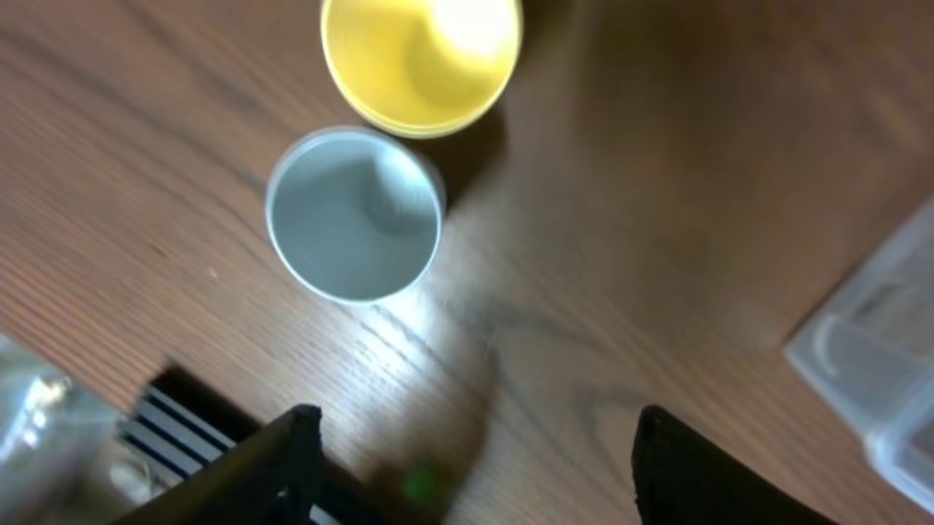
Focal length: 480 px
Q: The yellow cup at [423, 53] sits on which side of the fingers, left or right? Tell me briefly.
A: Left, no doubt.
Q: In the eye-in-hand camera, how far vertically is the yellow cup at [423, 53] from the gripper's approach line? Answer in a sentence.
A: That's 6.2 cm up, gripper frame.
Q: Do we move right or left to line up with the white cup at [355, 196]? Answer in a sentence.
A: The answer is left.
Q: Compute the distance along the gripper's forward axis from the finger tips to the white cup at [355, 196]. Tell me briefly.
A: The white cup at [355, 196]: 20.4 cm.
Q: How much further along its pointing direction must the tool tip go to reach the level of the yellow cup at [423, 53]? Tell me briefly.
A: 21.6 cm or so.
